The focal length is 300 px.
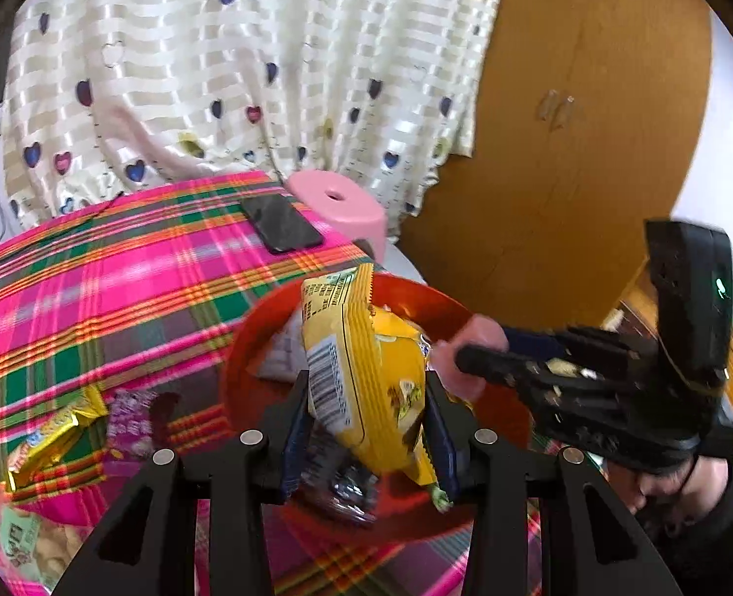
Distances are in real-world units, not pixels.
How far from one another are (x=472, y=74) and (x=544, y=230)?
1.687ft

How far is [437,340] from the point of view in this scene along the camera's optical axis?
0.292 metres

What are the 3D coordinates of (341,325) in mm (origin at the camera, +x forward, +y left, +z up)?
(96, 8, -9)

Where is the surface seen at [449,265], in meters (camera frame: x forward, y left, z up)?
(1.037, -0.291, 0.114)

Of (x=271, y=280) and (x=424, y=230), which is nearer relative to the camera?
(x=271, y=280)

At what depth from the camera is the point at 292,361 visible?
0.652 feet

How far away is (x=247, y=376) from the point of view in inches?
8.17

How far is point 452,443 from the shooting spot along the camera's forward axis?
0.248 ft

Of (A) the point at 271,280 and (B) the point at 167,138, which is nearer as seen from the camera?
(A) the point at 271,280

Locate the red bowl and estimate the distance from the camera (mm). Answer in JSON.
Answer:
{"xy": [249, 345], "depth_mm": 205}

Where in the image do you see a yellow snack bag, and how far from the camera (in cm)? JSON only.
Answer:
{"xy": [366, 365], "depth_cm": 9.1}

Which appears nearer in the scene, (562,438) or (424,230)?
(562,438)

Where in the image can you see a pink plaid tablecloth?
[96,307]

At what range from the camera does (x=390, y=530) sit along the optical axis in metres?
0.143

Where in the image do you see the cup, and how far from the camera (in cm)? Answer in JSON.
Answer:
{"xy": [484, 334], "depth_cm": 17.7}

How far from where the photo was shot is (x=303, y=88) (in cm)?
56.4

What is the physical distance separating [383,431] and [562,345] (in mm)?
140

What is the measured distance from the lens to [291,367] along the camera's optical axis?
0.654 feet

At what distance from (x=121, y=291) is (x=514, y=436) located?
391 mm

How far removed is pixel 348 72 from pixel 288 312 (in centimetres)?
64.6

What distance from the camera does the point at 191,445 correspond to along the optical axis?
0.545 ft
